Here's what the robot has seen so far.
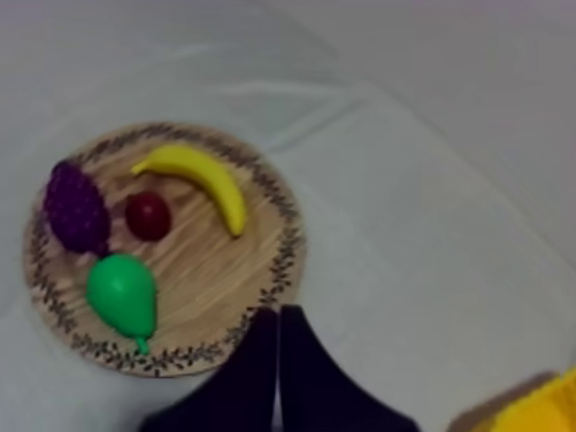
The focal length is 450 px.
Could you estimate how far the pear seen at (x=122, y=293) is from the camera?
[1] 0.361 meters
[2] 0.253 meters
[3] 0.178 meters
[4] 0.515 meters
1
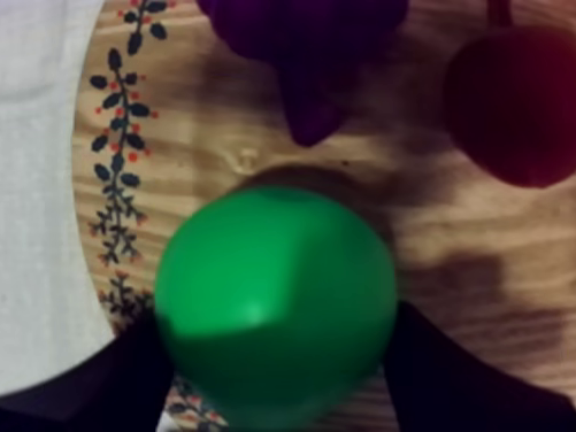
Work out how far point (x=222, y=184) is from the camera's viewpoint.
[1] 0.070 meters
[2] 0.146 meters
2
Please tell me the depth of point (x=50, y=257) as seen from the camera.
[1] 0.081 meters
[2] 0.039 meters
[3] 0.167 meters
3
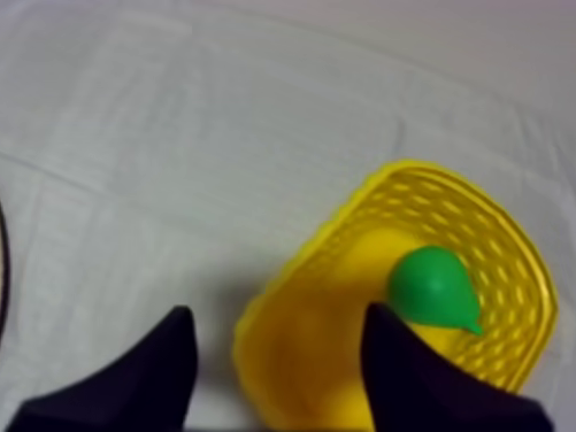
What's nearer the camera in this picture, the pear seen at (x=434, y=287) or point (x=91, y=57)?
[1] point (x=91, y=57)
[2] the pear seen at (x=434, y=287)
2
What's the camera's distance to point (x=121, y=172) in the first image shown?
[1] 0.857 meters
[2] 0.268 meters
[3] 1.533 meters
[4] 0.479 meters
4
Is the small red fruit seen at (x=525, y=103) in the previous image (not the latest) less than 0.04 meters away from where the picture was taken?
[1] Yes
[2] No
2
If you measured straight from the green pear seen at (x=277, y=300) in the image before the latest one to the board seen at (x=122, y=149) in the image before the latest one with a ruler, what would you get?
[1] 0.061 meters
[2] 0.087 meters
2
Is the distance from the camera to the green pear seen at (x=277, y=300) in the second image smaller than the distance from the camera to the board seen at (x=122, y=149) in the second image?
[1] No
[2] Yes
2
